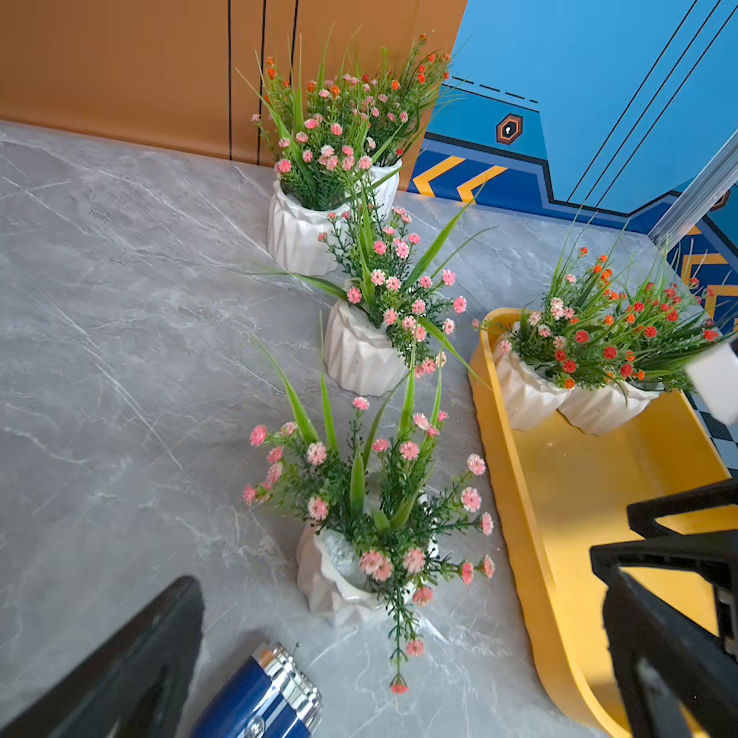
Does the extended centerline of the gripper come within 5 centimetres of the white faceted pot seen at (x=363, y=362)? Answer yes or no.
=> no
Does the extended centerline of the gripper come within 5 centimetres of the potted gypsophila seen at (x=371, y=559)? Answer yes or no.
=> no
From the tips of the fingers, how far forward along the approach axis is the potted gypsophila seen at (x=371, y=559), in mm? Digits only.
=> 85
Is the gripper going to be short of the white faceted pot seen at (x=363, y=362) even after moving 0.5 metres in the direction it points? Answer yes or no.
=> no
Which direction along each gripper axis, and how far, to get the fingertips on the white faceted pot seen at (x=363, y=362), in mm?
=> left by 39, down by 84, forward by 277
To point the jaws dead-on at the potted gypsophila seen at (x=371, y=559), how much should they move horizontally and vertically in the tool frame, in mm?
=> left by 18, down by 94
